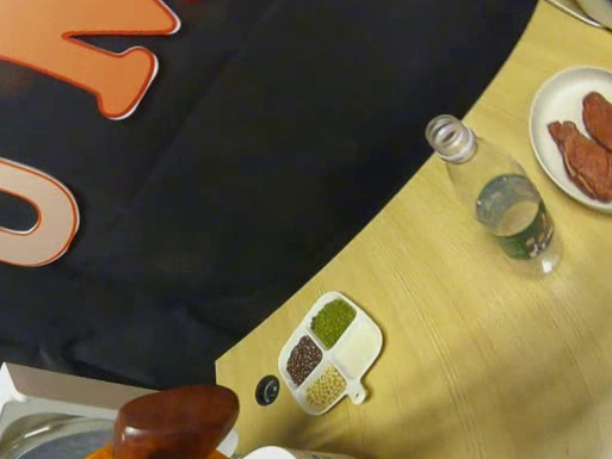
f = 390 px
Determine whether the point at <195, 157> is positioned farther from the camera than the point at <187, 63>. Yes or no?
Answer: Yes
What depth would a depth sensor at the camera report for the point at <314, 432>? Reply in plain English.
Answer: Maybe 0.474 meters.
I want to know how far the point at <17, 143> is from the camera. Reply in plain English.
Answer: About 0.431 meters from the camera.
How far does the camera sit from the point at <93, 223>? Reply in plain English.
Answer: About 0.571 meters.
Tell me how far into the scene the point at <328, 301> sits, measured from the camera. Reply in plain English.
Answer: It's roughly 0.588 meters from the lens.
